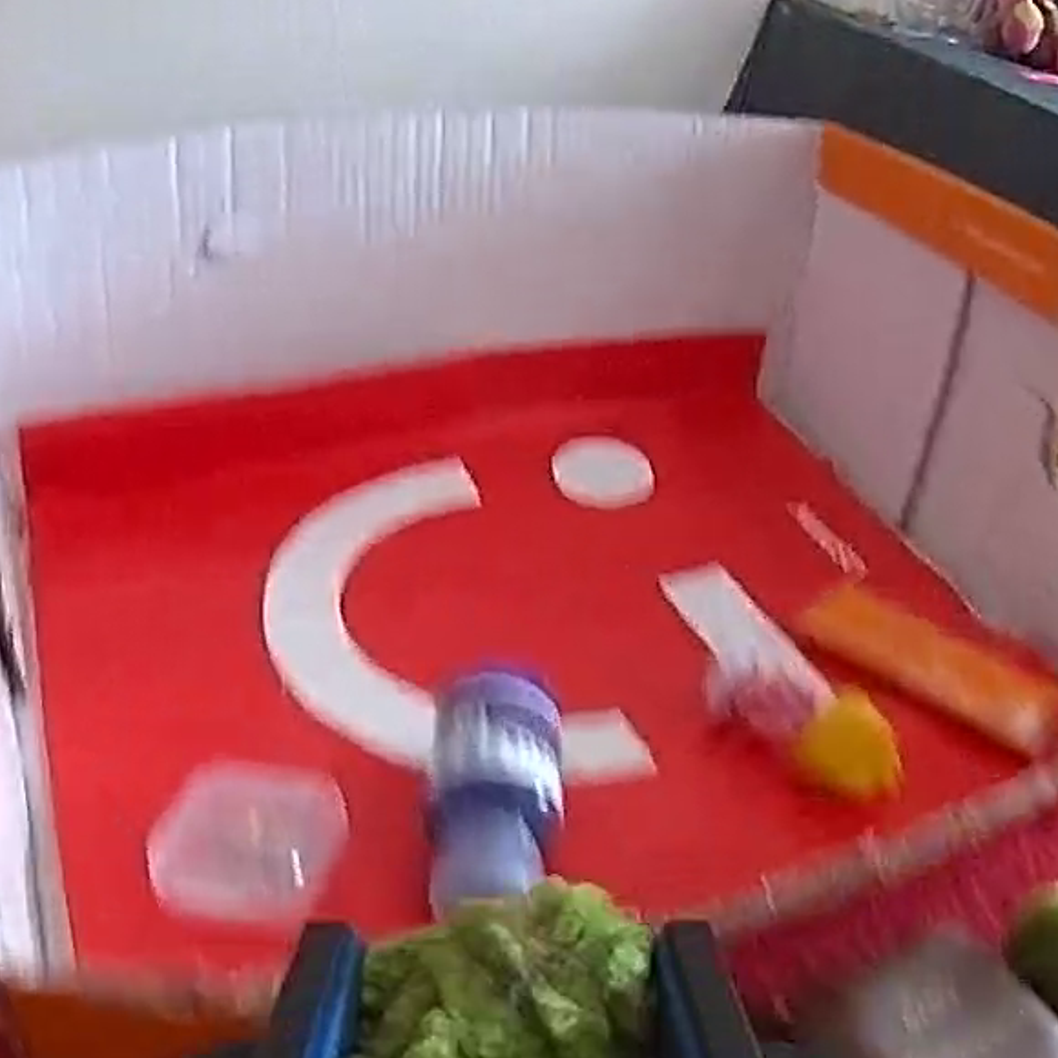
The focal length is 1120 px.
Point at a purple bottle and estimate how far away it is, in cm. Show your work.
Position in the image: (497, 785)
Opposite edges: (429, 794), (562, 794)
Apparent span = 562 − 429 = 133 px
Real span ≈ 2.5 cm
Distance = focal length × real span / apparent span = 1120 × 2.5 / 133 = 21.1 cm
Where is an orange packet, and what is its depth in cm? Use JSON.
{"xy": [943, 666], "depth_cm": 27.1}
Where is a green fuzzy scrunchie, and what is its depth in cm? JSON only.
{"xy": [506, 1049], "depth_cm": 10.1}
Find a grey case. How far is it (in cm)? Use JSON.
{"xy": [953, 1049], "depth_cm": 18.6}
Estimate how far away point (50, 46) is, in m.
1.033
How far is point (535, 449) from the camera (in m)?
0.358
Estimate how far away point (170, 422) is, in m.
0.318
